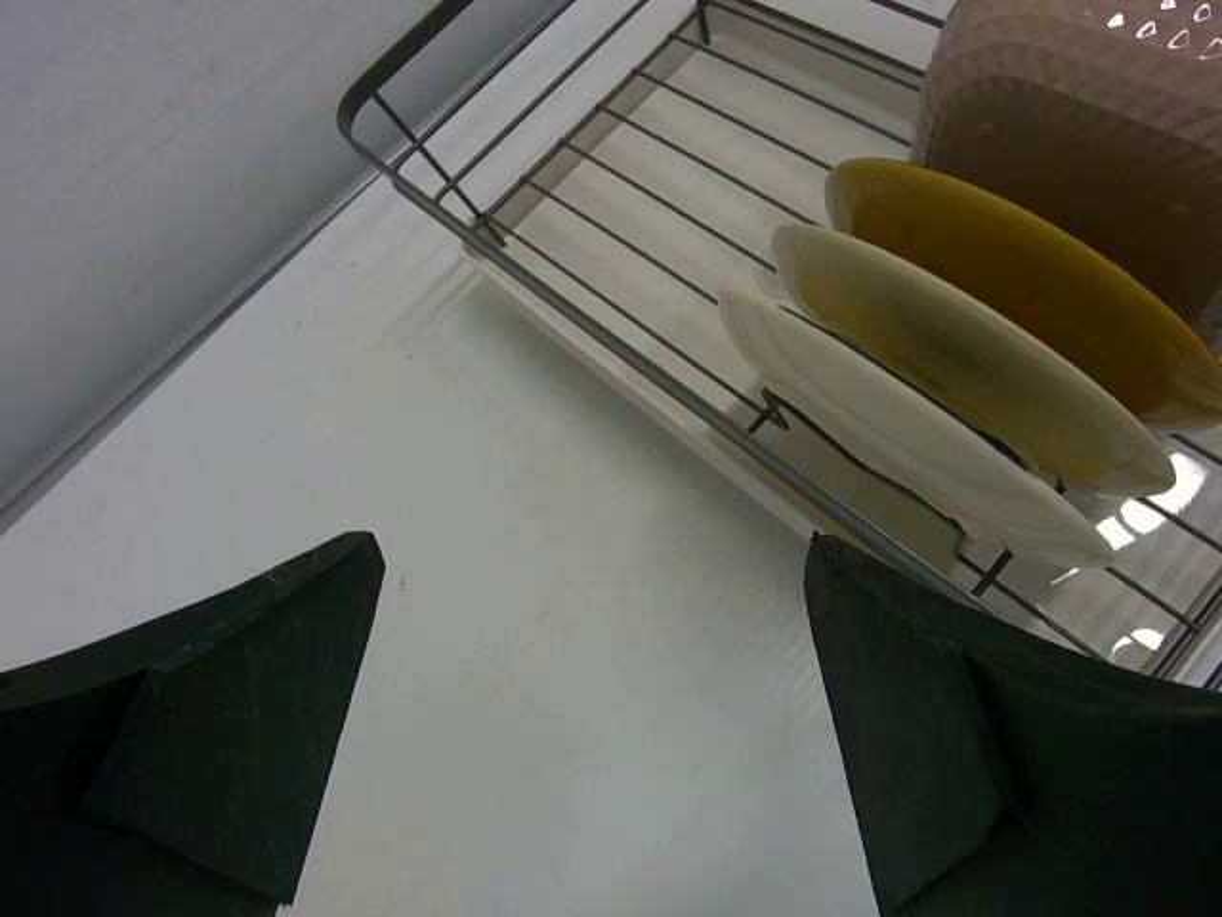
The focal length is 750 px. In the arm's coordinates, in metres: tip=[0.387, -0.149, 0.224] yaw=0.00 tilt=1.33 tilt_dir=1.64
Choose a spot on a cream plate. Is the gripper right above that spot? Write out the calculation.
Cream plate: pixel (867, 409)
Going straight down, the gripper lands at: (725, 701)
Offset right in the picture ≈ 0.063 m
Offset up in the picture ≈ 0.054 m
Picture right, in the arm's axes = (cos(yaw), sin(yaw)) = (cos(0.00), sin(0.00)) = (1.000, 0.000)
Picture up, in the arm's axes = (-sin(yaw), cos(yaw)) = (0.000, 1.000)
Move = offset right · picture right + offset up · picture up = 0.063 · (1.000, 0.000) + 0.054 · (0.000, 1.000) = (0.063, 0.054) m
New position = tip + move = (0.387, -0.149) + (0.063, 0.054) = (0.450, -0.095) m
Length of the move = √(0.063² + 0.054²) = 0.083 m
Lined up (within 0.02 m)? 0.083 ≥ 0.02, so no
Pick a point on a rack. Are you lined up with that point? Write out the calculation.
Rack: pixel (697, 142)
Going straight down, the gripper lands at: (725, 701)
Offset right in the picture ≈ 0.010 m, ignoring height (the point only appears left of the landing spot because of the viewpoint)
Offset up in the picture ≈ 0.304 m
Picture right, in the arm's axes = (cos(yaw), sin(yaw)) = (cos(0.00), sin(0.00)) = (1.000, 0.000)
Picture up, in the arm's axes = (-sin(yaw), cos(yaw)) = (0.000, 1.000)
Move = offset right · picture right + offset up · picture up = 0.010 · (1.000, 0.000) + 0.304 · (0.000, 1.000) = (0.010, 0.304) m
New position = tip + move = (0.387, -0.149) + (0.010, 0.304) = (0.397, 0.155) m
Length of the move = √(0.010² + 0.304²) = 0.304 m
Lined up (within 0.02 m)? 0.304 ≥ 0.02, so no
